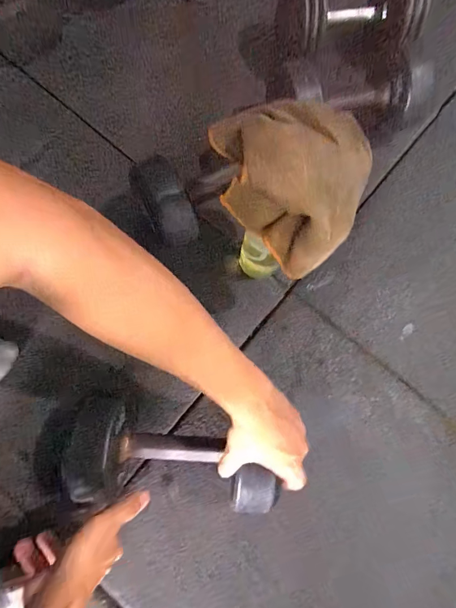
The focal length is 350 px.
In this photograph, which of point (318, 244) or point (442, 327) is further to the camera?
point (442, 327)

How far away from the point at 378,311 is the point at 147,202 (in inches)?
16.03

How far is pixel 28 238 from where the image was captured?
0.207 metres

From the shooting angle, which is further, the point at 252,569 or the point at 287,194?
the point at 252,569

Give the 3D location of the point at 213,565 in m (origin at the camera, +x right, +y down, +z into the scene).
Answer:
(-0.020, 0.360, 0.483)

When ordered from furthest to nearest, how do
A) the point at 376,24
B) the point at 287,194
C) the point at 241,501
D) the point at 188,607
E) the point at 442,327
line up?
the point at 376,24, the point at 442,327, the point at 188,607, the point at 241,501, the point at 287,194

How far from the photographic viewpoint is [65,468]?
0.508 m

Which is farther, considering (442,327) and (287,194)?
(442,327)

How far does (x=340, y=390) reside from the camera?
21.64 inches

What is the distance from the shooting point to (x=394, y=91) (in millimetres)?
593

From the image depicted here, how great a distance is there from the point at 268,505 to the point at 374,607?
0.232 meters

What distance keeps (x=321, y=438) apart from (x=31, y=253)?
1.558 ft

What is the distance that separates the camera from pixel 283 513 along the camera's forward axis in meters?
0.500

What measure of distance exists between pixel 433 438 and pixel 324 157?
0.456m

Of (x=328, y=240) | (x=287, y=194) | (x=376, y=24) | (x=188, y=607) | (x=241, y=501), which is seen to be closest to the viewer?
(x=287, y=194)

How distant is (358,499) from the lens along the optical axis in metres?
0.502

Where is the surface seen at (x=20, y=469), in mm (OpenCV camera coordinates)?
(-299, 238, 505)

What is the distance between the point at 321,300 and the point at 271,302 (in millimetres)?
83

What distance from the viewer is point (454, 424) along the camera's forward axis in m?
0.540

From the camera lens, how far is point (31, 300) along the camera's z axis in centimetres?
50.9

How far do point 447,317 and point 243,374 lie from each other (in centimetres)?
45.7

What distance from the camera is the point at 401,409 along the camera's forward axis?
0.548 meters

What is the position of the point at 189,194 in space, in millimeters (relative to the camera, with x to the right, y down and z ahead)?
(-56, -157, 503)
